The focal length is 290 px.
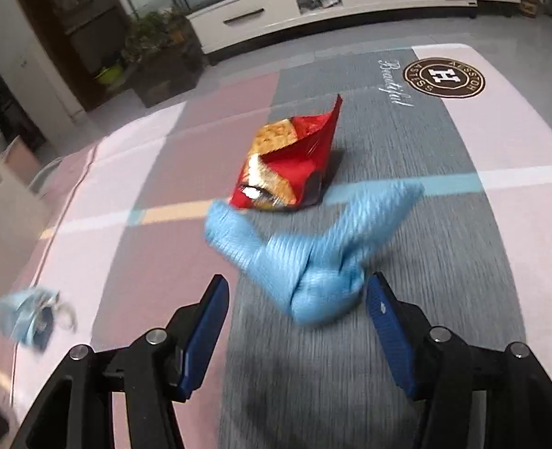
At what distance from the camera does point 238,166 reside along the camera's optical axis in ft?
0.752

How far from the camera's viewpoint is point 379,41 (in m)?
1.144

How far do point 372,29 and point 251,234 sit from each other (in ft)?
5.262

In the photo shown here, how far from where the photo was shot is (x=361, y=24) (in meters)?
1.303

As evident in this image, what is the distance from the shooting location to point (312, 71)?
11.16 inches

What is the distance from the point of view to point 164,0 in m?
1.358

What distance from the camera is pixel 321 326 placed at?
0.456 ft

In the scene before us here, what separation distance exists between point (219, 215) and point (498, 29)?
1843 mm

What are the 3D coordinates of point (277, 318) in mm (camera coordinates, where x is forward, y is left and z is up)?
(149, 0, -51)

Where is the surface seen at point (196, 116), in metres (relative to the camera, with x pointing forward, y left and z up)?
(0.306, 0.093, 0.122)

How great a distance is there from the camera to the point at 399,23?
121.7 centimetres

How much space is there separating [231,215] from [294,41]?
1.604 metres

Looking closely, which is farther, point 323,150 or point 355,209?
point 323,150

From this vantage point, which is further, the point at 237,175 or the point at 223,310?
the point at 237,175

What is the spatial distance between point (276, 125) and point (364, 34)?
4.786 feet

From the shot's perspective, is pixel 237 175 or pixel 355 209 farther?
pixel 237 175

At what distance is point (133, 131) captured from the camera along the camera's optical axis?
35.0cm
